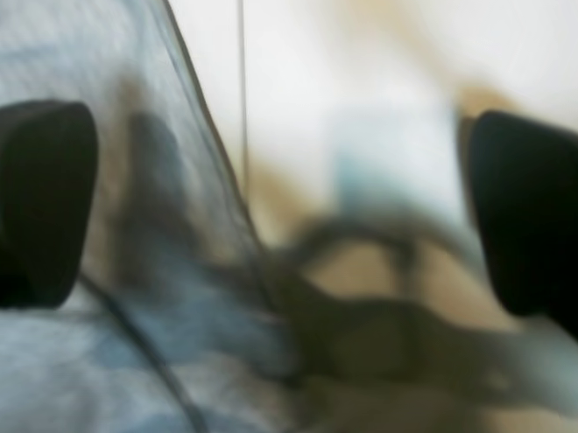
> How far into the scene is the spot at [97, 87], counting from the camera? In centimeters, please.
Maybe 14.8 centimeters.
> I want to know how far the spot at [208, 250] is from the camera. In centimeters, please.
16.0 centimeters or so.
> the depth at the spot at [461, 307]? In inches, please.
It's roughly 6.2 inches from the lens.
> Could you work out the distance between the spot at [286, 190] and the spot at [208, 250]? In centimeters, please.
approx 3.3 centimeters
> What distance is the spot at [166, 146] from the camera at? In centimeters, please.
About 15.2 centimeters.
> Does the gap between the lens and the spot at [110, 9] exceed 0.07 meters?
yes
